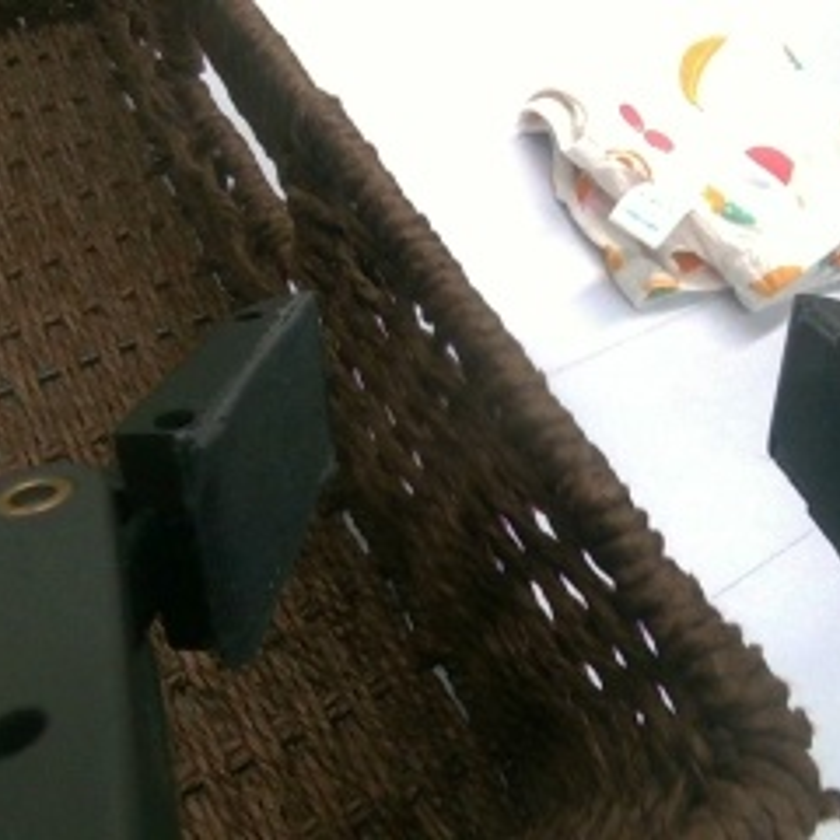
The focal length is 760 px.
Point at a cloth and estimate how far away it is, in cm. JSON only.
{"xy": [726, 183], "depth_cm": 30.2}
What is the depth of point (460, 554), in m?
0.157
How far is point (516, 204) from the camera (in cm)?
30.8
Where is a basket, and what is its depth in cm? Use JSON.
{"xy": [29, 218], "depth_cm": 25.9}
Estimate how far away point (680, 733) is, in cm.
10.7
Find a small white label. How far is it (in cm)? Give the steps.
Pixel: (652, 208)
Opposite edges: (630, 191), (670, 231)
Size in the image = √((670 − 630)² + (231 − 191)²) = 57 px
Physical size ≈ 2.0 cm
Depth = focal length × physical size ÷ size in the image = 760 × 2.0 ÷ 57 = 26.7 cm
